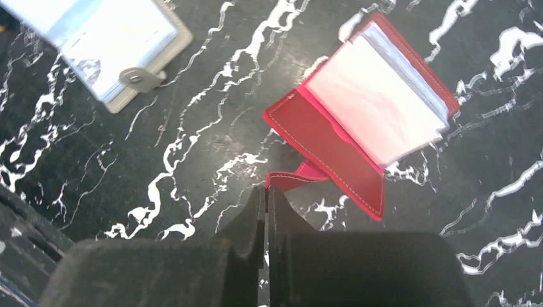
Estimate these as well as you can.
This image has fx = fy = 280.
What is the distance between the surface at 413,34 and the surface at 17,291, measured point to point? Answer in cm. 48.6 cm
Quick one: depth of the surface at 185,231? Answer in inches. 11.1 in
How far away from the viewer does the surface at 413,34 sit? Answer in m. 0.235 m
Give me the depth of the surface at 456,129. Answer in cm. 24.6 cm
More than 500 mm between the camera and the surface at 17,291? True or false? false
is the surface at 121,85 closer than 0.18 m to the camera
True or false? false
